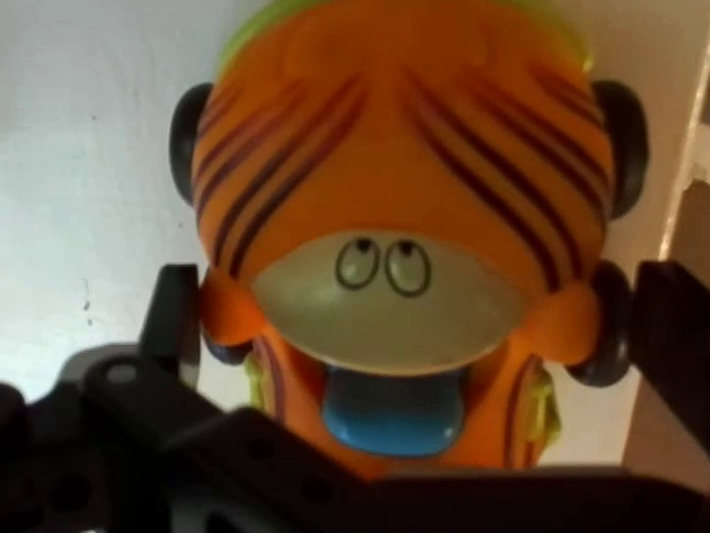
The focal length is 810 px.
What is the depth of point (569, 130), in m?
0.13
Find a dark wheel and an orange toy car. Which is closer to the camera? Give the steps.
Dark wheel: at (182, 104), depth ~ 17.7 cm
Orange toy car: at (408, 157), depth ~ 13.3 cm
Compare the depths: 13.3 < 17.7
Closer to the camera: orange toy car
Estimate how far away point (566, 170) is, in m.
0.13
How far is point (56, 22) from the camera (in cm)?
19.7
